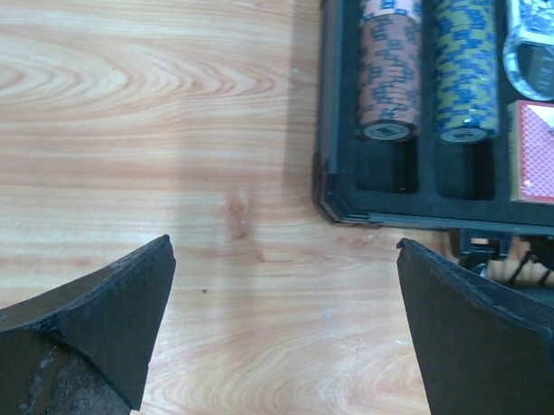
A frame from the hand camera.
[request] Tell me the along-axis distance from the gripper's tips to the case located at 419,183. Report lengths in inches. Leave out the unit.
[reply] 3.1
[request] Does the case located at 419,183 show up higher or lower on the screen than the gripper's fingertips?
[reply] higher
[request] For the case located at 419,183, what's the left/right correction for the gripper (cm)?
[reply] right: 8.1
